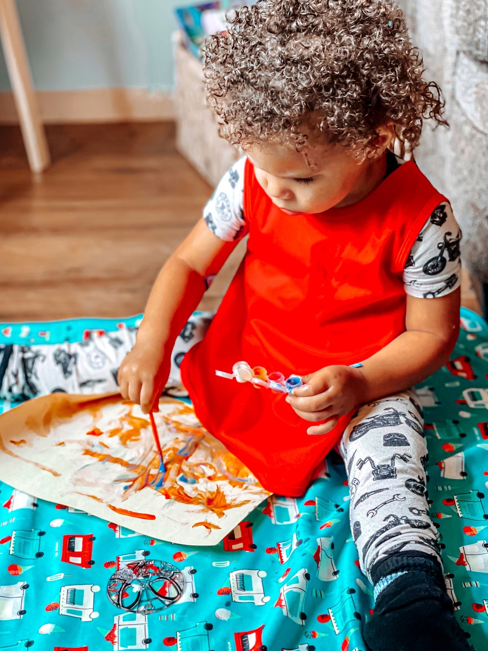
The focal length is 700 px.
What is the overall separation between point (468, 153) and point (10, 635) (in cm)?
95

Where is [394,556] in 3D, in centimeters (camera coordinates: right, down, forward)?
(14, 22, 66)

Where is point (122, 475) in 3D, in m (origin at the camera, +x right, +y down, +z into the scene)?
(-0.14, 0.18, 0.82)

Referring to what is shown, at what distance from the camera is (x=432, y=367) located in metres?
0.79

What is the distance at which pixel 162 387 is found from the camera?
82 cm

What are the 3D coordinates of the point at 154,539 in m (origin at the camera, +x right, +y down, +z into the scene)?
(-0.10, 0.23, 0.76)

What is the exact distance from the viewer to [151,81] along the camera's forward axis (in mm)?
1982

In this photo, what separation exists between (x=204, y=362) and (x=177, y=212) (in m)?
0.77

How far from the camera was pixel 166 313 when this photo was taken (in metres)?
0.85

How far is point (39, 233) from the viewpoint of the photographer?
1515 millimetres

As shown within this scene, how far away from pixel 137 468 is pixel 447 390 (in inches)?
17.3

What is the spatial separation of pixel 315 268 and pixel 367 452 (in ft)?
0.71

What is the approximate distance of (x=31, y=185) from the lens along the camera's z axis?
170 cm

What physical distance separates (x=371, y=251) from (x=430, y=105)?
6.4 inches

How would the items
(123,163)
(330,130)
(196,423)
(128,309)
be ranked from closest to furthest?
1. (330,130)
2. (196,423)
3. (128,309)
4. (123,163)

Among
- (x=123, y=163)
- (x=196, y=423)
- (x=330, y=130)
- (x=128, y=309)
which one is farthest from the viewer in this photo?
(x=123, y=163)

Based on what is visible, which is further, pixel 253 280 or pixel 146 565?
pixel 253 280

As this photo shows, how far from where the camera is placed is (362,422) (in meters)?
0.77

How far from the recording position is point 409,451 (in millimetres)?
729

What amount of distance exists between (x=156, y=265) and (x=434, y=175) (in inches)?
22.8

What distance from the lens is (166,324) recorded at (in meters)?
0.85

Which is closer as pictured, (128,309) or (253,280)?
(253,280)

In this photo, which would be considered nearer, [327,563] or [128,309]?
[327,563]
